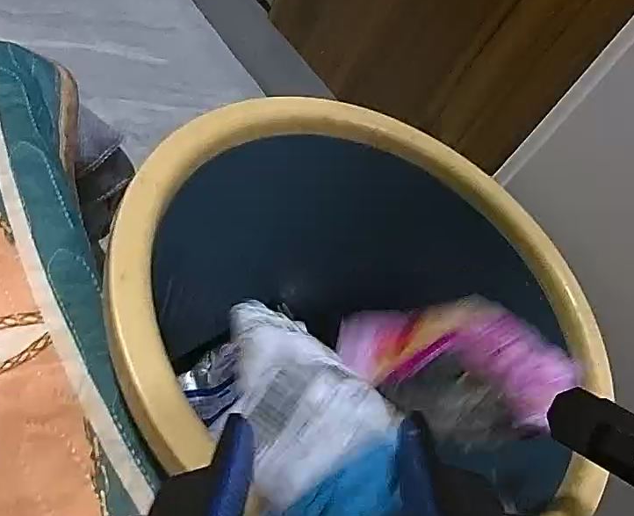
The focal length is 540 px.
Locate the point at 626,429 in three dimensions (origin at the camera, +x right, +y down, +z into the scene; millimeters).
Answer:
(90, 48, 133)

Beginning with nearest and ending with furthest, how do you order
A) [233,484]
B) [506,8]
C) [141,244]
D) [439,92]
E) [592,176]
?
1. [233,484]
2. [141,244]
3. [592,176]
4. [506,8]
5. [439,92]

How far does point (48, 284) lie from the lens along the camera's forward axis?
0.191 m

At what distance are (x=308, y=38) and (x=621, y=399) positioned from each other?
1.758 ft

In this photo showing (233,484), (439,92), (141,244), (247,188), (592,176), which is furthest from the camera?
(439,92)

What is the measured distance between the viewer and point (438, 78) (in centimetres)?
50.9

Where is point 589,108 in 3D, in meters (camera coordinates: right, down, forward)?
(0.170, -0.097, 0.300)

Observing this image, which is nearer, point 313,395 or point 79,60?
point 313,395

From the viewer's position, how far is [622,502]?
1.069ft

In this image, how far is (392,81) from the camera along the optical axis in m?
0.555

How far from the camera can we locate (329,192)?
0.326 metres

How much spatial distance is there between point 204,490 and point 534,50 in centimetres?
45.5

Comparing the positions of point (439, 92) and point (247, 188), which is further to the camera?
point (439, 92)

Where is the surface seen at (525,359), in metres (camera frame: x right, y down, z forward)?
(0.079, 0.038, 0.191)

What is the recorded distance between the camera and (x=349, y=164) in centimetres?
31.4

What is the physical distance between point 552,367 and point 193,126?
0.606 ft

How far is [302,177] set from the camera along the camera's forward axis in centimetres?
30.9

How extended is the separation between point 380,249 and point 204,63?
0.515 metres

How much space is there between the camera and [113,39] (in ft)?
2.270

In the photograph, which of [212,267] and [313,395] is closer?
[313,395]

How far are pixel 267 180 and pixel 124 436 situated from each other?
0.167 metres

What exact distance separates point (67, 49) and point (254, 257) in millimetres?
508

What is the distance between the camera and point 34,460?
5.97 inches
